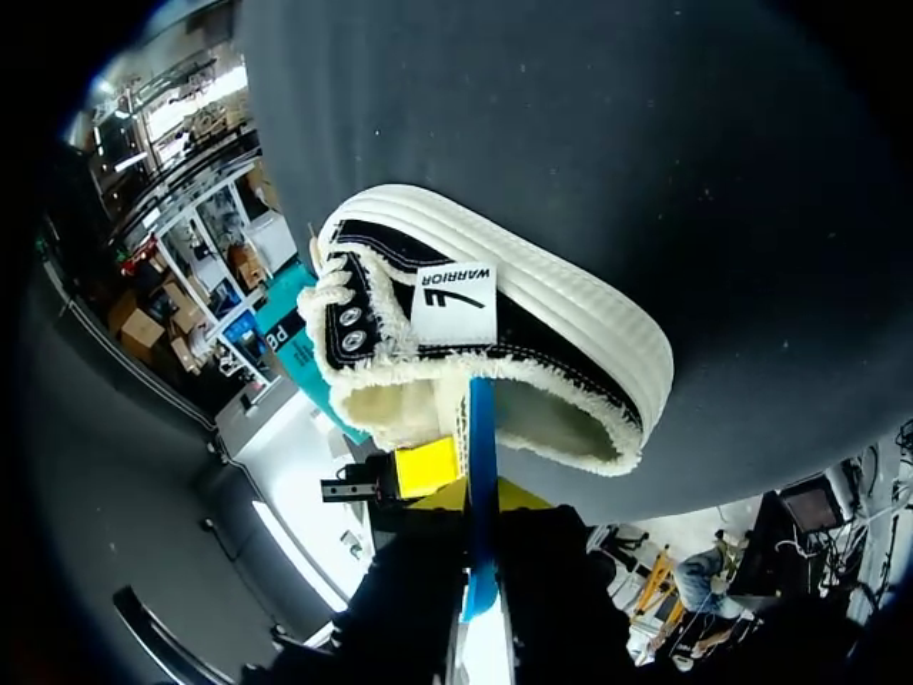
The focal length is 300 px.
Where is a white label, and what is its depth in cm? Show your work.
Pixel: (454, 303)
Endpoints: (410, 306), (496, 303)
Apparent span = √((496 - 410)² + (306 - 303)²) = 86 px
True span ≈ 3.4 cm
Distance from the camera = focal length × true span / apparent span = 300 × 3.4 / 86 = 11.9 cm
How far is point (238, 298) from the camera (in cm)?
208.3
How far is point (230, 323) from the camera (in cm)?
211.9
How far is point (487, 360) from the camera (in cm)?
10.0
